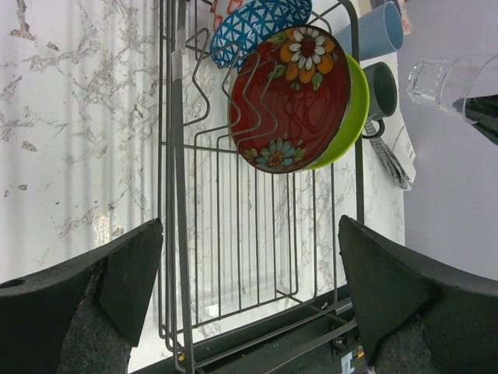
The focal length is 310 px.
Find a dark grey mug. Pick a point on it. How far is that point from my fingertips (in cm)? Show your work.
Where the fingertips would meet: pixel (249, 226), depth ~ 14.9 cm
Dark grey mug: pixel (383, 89), depth ~ 53.8 cm
Forward = object depth - fingertip depth = 53.8 - 14.9 = 38.9 cm
Right of the fingertips ~ 23.2 cm
Down from the fingertips ~ -19.4 cm
Distance = sqrt(forward**2 + right**2 + down**2) = sqrt(38.9**2 + 23.2**2 + (-19.4)**2) = 49.3 cm
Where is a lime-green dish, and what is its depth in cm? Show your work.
Location: (352, 128)
Opposite edges: (331, 163), (362, 70)
Size in the image = sqrt((362 - 331)**2 + (163 - 70)**2) = 98 px
Actual size ~ 10.8 cm
Distance = focal length * actual size / size in the image = 310 * 10.8 / 98 = 34.2 cm
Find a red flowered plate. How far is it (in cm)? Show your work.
Location: (298, 87)
Opposite edges: (258, 167), (321, 29)
Size in the image = sqrt((321 - 258)**2 + (167 - 29)**2) = 152 px
Actual size ~ 15.5 cm
Distance = focal length * actual size / size in the image = 310 * 15.5 / 152 = 31.6 cm
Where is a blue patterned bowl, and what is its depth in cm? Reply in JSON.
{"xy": [260, 19], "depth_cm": 31.1}
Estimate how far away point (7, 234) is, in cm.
23.6
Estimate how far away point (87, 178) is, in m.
0.276
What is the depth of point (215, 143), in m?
0.374
